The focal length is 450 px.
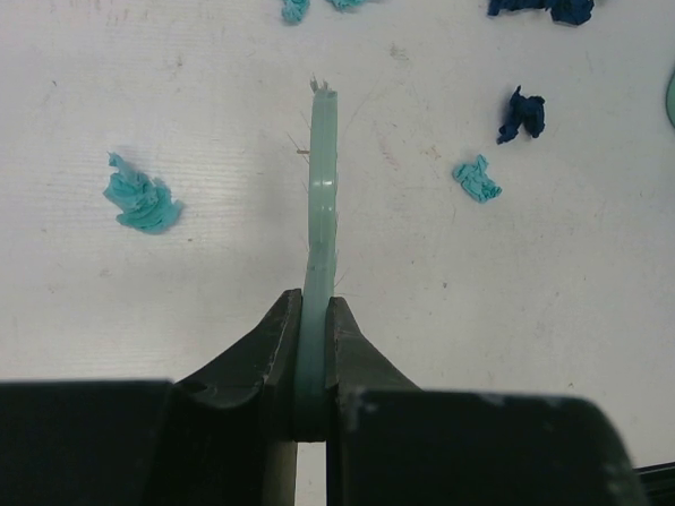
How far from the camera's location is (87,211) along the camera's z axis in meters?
0.350

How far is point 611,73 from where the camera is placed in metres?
0.472

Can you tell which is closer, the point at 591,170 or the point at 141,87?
the point at 141,87

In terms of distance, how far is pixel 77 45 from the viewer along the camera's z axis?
1.121ft

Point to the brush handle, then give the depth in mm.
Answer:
[323, 180], 168 mm

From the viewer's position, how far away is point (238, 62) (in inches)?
14.73

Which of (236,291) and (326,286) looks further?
(236,291)

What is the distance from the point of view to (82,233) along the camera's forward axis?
1.147 ft

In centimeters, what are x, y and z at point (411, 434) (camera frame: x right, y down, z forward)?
(0.5, 1.3, 3.2)

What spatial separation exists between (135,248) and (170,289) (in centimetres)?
4.4

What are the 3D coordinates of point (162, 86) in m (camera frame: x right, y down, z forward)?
(-0.143, -0.136, 0.360)

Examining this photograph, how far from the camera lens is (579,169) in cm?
46.8

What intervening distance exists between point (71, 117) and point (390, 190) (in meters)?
0.272

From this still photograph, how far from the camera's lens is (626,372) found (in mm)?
498

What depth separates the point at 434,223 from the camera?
42.8 centimetres

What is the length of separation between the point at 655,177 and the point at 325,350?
544 mm

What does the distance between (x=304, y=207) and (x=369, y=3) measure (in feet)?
0.639
